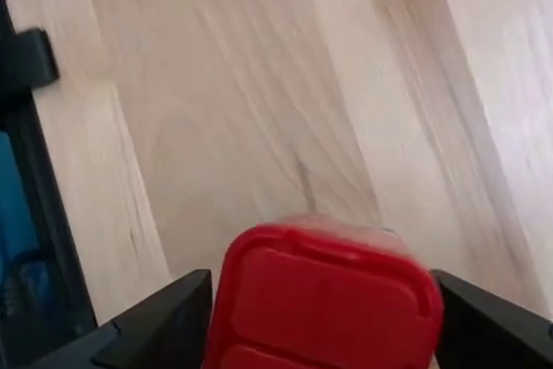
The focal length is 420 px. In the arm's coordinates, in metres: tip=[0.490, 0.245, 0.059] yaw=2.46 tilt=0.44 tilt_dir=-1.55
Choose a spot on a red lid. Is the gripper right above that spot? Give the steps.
Red lid: pixel (314, 333)
Spot straight below the gripper: (317, 282)
Gap right in the image ≈ 0.003 m
Gap up in the image ≈ -0.007 m
Image right, in the arm's axes = (cos(yaw), sin(yaw)) = (cos(2.46), sin(2.46)) = (-0.777, 0.630)
Image up, in the arm's axes = (-sin(yaw), cos(yaw)) = (-0.630, -0.777)
Move = gap right * image right + gap up * image up = 0.003 * (-0.777, 0.630) + (-0.007) * (-0.630, -0.777) = (0.002, 0.007) m
New position = tip + move = (0.490, 0.245) + (0.002, 0.007) = (0.492, 0.252) m
Length of the move = sqrt(0.002^2 + 0.007^2) = 0.007 m
Lined up (within 0.02 m)? 0.007 < 0.02, so yes
